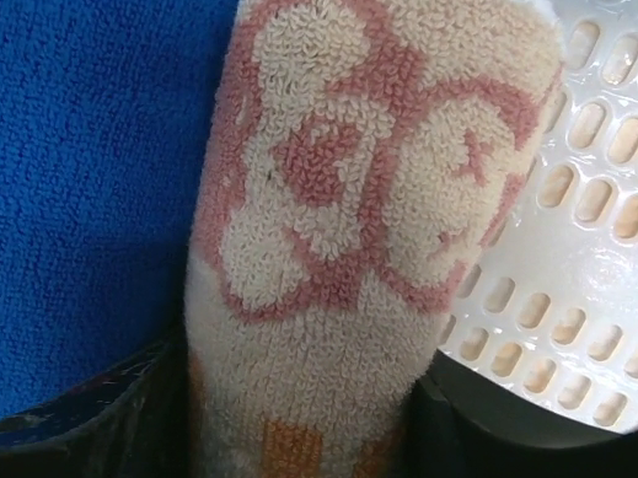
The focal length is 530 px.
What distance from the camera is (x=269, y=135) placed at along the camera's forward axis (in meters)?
0.075

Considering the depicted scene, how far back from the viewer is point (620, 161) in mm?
129

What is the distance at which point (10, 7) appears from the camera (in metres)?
0.089

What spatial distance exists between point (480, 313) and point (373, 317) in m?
0.075

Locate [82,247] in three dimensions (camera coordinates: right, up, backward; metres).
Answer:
(-0.046, -0.002, -0.103)

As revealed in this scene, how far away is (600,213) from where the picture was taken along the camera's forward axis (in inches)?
5.21

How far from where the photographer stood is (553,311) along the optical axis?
0.140m

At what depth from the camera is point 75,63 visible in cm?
9.3

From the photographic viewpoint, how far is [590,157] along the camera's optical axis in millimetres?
131

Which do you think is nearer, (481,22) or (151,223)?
(481,22)

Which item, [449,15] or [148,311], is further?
[148,311]

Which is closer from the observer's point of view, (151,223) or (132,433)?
(132,433)

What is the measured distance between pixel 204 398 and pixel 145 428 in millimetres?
11

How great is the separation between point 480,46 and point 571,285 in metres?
0.087

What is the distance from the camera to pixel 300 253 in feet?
0.259

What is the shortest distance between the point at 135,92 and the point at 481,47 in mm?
61

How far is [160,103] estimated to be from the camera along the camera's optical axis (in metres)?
0.099

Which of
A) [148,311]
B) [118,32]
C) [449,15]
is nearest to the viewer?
[449,15]

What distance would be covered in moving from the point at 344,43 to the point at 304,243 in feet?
0.093

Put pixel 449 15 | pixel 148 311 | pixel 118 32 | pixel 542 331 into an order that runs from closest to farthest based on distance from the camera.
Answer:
pixel 449 15, pixel 118 32, pixel 148 311, pixel 542 331

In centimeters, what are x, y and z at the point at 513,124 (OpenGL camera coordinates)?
(2.8, 1.6, -7.6)

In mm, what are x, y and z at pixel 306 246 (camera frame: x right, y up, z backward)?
(-2, -1, -79)

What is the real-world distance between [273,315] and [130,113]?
4.7 centimetres
